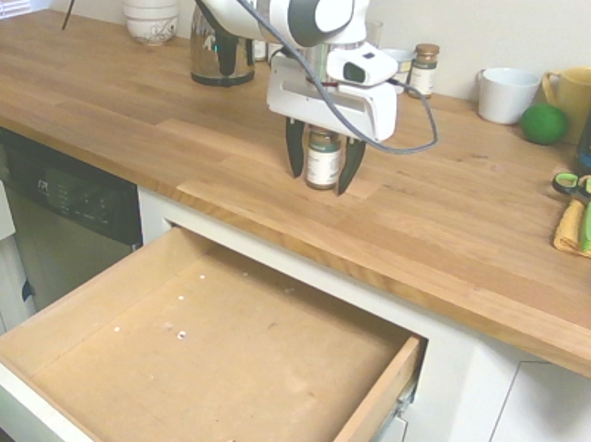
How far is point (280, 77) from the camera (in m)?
0.825
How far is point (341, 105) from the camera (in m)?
0.768
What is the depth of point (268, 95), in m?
0.854
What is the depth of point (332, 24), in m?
0.657
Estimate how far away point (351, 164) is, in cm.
80.1
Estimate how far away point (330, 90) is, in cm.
77.4
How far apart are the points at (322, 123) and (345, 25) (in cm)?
15.9
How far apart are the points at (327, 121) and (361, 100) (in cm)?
6.2
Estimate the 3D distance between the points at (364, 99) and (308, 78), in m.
0.087
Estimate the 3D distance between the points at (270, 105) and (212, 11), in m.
0.197
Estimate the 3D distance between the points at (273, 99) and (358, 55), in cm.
15.9
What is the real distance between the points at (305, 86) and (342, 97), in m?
0.062
